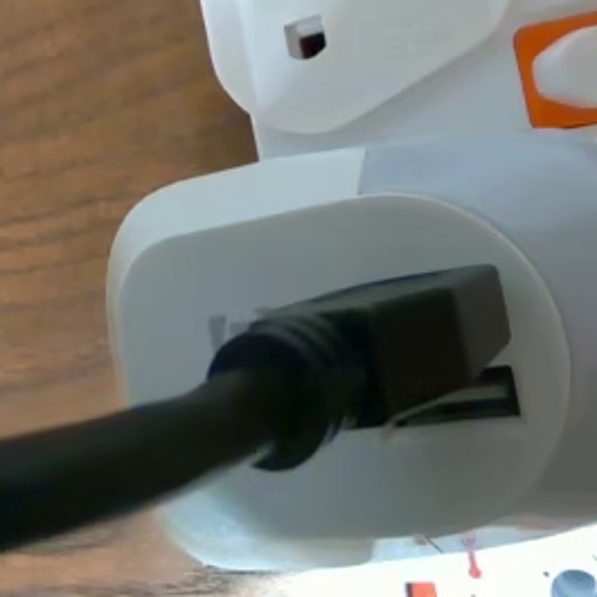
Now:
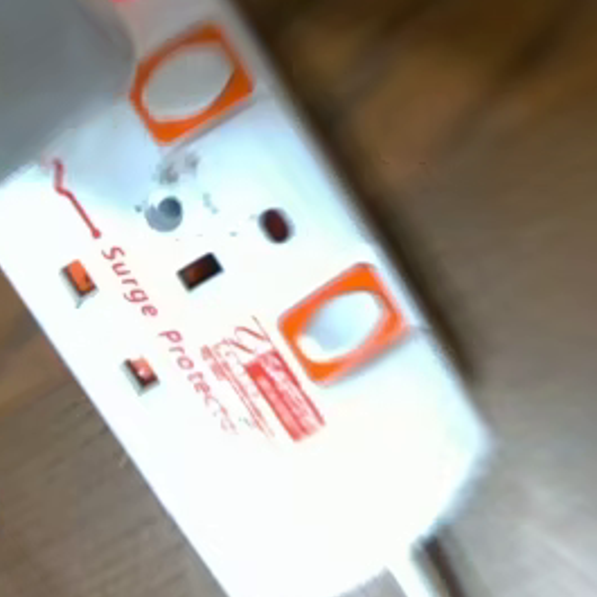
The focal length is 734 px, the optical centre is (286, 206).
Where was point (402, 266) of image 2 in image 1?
out of view
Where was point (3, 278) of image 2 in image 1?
hidden
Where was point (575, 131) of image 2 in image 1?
out of view
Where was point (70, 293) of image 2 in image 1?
out of view
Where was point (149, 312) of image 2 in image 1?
out of view
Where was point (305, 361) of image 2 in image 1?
out of view
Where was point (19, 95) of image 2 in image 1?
[560, 494]
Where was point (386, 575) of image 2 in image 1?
out of view
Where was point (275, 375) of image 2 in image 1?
out of view
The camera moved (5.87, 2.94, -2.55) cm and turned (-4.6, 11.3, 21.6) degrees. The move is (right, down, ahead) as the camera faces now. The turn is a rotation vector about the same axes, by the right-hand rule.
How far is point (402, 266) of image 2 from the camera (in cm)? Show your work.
Match in image 1: out of view, so can't triangulate
Depth by eye ≈ 16.0 cm
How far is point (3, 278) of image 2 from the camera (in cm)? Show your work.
Match in image 1: hidden, so can't triangulate
Depth by eye ≈ 17.4 cm
